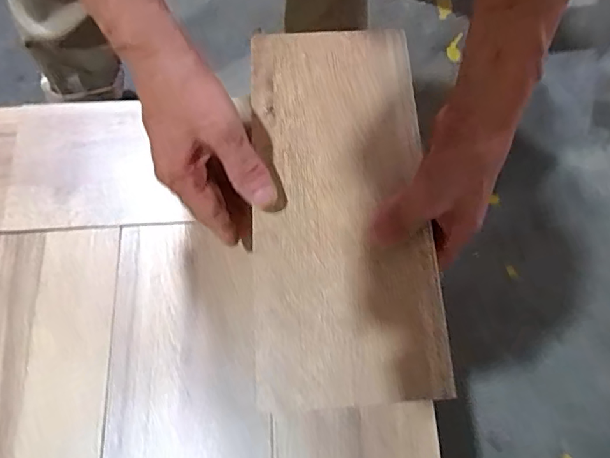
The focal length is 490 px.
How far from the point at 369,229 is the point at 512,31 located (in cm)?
16.0

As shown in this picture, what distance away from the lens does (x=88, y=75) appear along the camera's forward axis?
0.859m

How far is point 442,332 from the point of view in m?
0.331

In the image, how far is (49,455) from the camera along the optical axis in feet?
1.309

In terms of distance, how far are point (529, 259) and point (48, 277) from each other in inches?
28.63

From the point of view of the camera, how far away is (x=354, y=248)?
354 millimetres

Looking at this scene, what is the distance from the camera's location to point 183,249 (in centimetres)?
45.2

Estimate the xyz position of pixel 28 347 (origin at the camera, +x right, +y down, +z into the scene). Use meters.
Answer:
(-0.230, 0.100, 0.432)

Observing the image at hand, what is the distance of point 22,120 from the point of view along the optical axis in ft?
1.663

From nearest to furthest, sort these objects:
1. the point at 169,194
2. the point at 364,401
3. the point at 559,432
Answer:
the point at 364,401 → the point at 169,194 → the point at 559,432

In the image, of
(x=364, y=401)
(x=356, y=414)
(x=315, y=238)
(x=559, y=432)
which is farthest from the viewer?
(x=559, y=432)

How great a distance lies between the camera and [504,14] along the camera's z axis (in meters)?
0.299

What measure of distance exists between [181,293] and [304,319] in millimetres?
147

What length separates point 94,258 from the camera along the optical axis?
453 millimetres

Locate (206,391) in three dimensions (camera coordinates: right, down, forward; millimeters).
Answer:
(-79, 132, 408)

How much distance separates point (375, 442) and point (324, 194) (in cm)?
20.0

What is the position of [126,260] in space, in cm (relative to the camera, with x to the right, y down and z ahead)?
(-15.7, 2.8, 45.1)

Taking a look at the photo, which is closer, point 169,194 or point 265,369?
point 265,369

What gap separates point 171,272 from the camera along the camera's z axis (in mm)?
446

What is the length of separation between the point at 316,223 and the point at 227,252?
116 millimetres

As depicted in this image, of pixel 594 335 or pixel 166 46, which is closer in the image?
pixel 166 46
